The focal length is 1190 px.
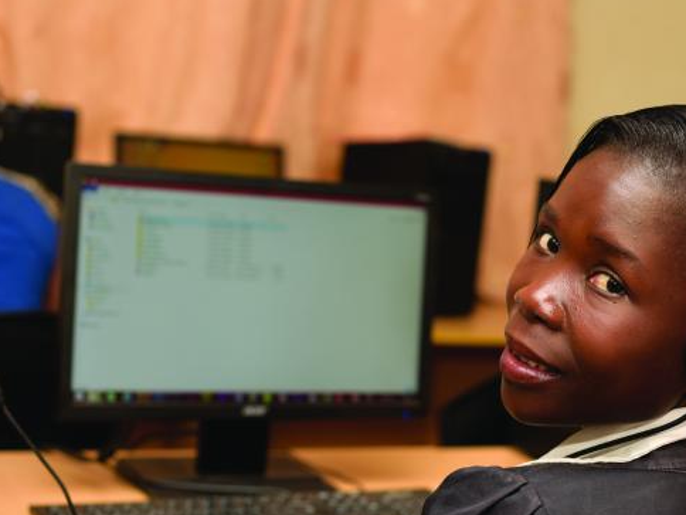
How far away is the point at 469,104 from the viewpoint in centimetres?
329

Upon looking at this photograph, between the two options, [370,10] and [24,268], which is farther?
[370,10]

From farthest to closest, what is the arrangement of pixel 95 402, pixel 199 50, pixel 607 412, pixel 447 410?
pixel 199 50
pixel 447 410
pixel 95 402
pixel 607 412

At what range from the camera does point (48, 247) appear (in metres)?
2.50

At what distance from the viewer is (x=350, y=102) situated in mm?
3167

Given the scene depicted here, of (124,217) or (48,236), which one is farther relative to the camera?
(48,236)

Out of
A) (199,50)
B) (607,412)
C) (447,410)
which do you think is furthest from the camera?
(199,50)

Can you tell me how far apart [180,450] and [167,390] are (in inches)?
10.0

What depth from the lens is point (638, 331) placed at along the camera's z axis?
0.91 m

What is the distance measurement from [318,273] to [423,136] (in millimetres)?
1340

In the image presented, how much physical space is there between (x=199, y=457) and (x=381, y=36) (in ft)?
5.72

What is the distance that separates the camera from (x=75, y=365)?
1.56 metres

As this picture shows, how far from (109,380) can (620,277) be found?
85 cm

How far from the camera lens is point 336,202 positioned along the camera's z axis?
168 cm

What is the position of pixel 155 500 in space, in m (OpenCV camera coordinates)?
(-0.23, 0.30, 1.49)

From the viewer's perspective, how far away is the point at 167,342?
63.0 inches

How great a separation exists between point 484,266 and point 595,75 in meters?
0.66

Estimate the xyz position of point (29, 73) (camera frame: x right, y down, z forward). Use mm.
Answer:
(-732, -430, 2833)

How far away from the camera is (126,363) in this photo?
158 cm

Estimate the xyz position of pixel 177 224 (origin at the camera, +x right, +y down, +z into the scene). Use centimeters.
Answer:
(-22, -4, 159)

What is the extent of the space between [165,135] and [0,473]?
136 centimetres

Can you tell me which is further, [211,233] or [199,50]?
[199,50]

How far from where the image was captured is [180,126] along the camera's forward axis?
2964 mm
